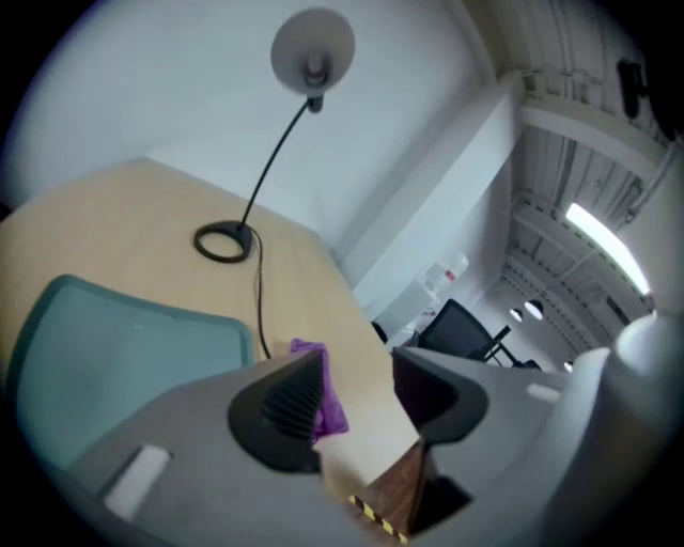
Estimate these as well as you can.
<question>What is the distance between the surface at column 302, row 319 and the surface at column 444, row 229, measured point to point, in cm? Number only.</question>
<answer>110.1</answer>
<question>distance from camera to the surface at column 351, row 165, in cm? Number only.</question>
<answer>75.0</answer>
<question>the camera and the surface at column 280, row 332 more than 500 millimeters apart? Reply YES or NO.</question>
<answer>NO.</answer>
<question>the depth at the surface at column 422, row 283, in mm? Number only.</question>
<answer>1337</answer>
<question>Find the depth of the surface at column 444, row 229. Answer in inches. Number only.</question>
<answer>39.8</answer>
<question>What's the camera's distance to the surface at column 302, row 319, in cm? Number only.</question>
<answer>35.5</answer>
